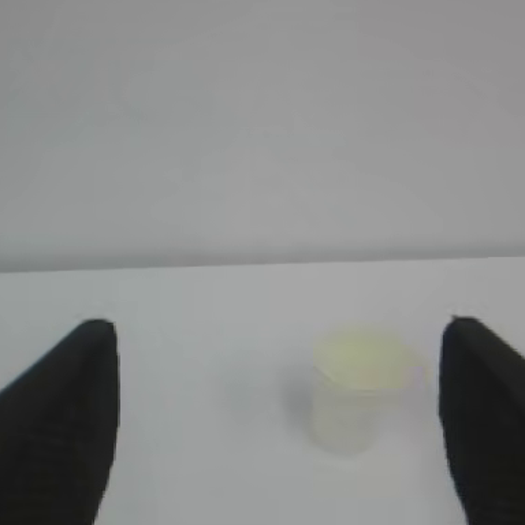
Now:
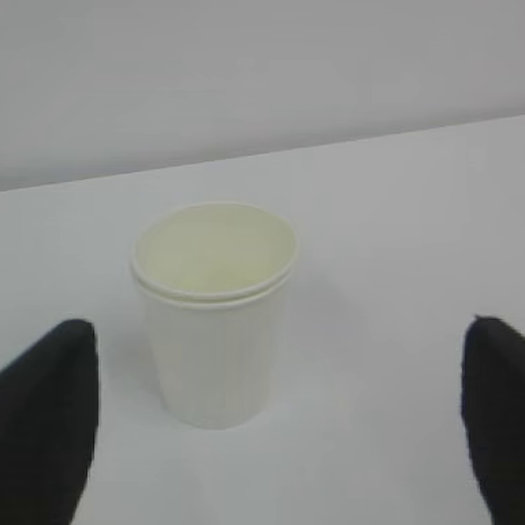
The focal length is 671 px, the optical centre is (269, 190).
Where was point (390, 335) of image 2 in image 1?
hidden
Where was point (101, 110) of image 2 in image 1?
[283, 209]
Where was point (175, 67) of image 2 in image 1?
[338, 187]
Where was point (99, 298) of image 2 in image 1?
[275, 350]
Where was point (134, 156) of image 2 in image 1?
[299, 240]
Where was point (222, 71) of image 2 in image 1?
[370, 193]
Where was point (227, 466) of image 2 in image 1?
[347, 475]
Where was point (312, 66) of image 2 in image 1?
[437, 195]
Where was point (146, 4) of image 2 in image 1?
[327, 148]
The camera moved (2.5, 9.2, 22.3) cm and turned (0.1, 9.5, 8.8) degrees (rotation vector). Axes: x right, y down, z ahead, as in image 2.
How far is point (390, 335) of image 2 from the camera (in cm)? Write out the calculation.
Match in image 1: hidden, so can't triangulate
Depth by eye ≈ 36.9 cm
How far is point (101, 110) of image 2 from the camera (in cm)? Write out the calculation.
Match in image 1: (283, 209)
Lens distortion: small
Without the rotation = (283, 209) rotated by (-0.1, -9.5, -8.8) degrees = (174, 217)
Parallax in y = 217 - 110 = 107 px
Pixels from centre = 217 - 190 = 27 px
Depth = (focal length * move down - pixels from centre * move ahead) / parallax = (671 * 9.2 - 27 * 22.3) / 107 = (6173.2 - 602.1) / 107 = 5571.1 / 107 = 52.1 cm
